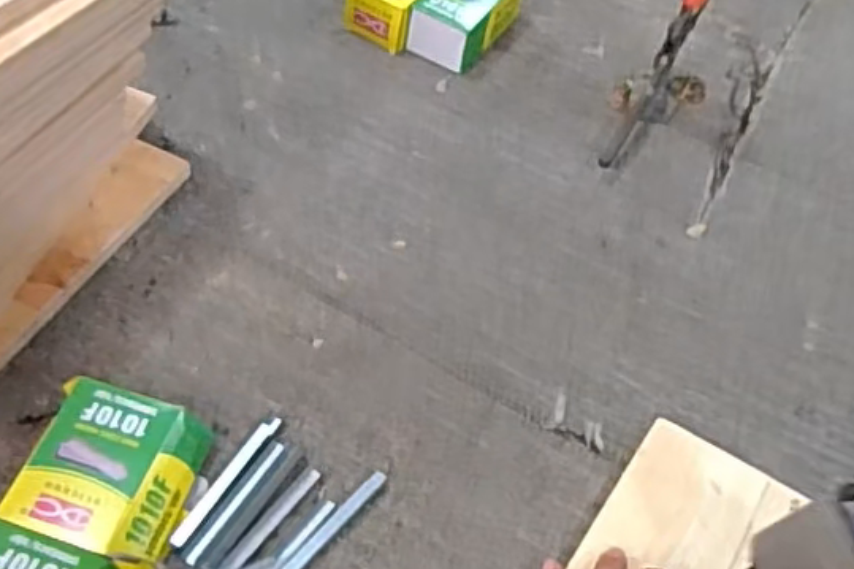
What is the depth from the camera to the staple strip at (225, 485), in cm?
60.5
